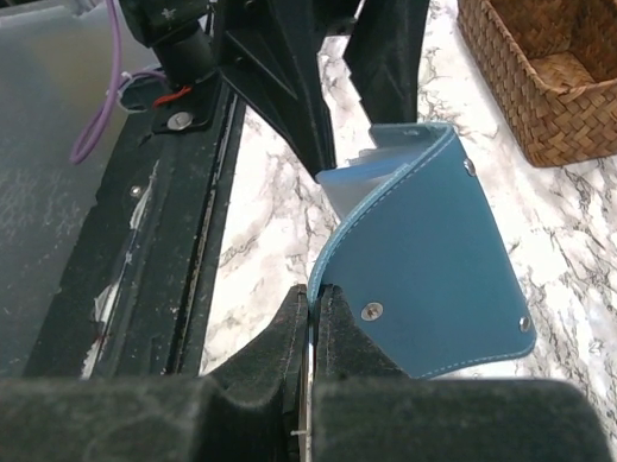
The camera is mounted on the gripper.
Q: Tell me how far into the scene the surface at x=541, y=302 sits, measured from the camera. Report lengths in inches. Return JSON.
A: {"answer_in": 12.4}
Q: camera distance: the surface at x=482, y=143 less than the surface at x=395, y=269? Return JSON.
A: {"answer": false}
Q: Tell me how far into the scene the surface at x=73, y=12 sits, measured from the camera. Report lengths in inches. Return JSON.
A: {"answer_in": 31.4}
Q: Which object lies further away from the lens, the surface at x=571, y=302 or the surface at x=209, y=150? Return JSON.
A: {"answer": "surface at x=209, y=150"}
